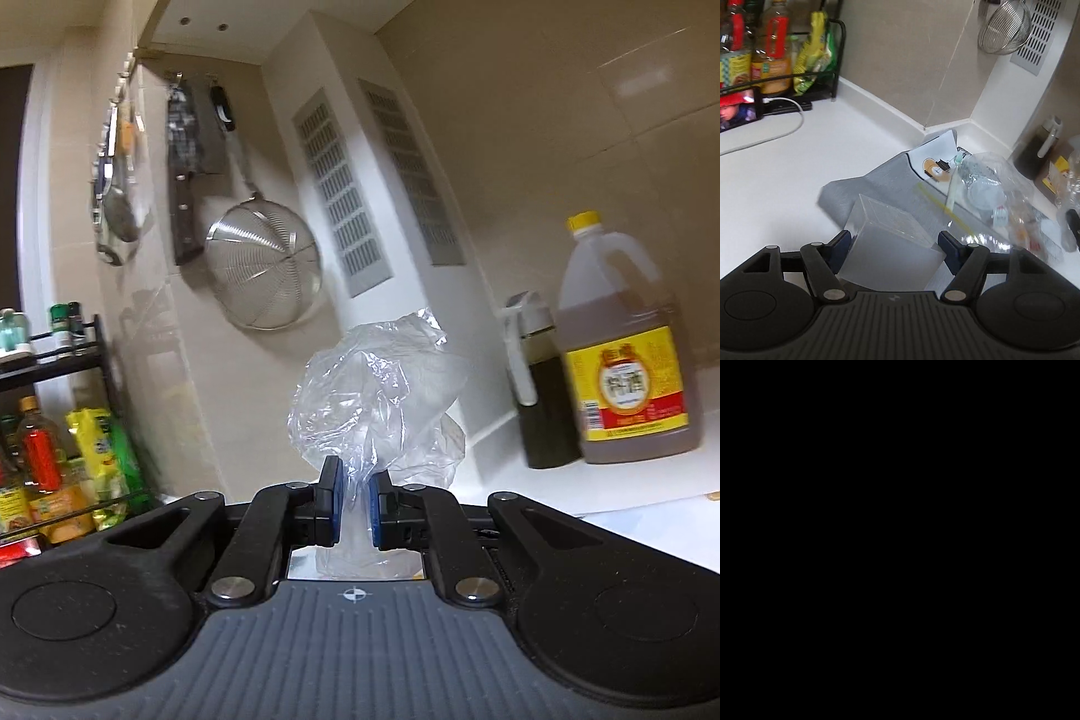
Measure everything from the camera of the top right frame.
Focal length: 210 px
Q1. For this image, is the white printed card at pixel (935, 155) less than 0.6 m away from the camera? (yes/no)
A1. yes

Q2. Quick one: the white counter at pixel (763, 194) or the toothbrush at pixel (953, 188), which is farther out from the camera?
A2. the toothbrush

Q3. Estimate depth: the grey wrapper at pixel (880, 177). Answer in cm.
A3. approx. 32.4 cm

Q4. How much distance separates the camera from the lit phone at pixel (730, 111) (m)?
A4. approx. 0.307 m

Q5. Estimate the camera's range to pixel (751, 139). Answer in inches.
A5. approx. 12.7 in

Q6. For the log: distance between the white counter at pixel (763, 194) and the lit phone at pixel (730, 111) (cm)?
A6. approx. 23.9 cm

